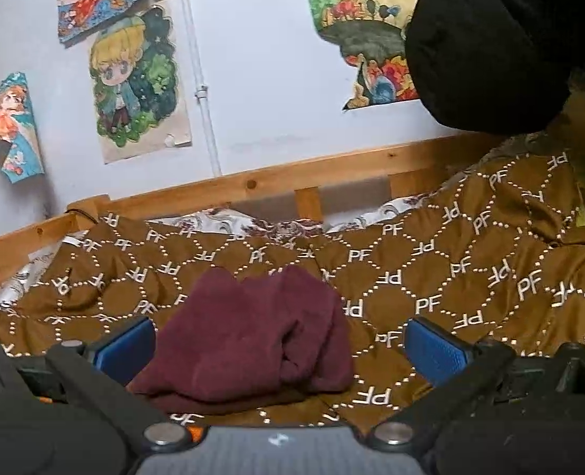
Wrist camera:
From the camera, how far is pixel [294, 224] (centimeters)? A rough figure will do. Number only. 78
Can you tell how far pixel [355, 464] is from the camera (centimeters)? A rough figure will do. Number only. 5
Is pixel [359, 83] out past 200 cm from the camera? no
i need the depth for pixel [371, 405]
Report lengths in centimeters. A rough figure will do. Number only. 33
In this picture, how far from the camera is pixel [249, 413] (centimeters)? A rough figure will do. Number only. 35
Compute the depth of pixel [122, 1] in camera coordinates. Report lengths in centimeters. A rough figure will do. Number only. 78
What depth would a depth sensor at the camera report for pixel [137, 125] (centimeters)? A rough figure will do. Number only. 87
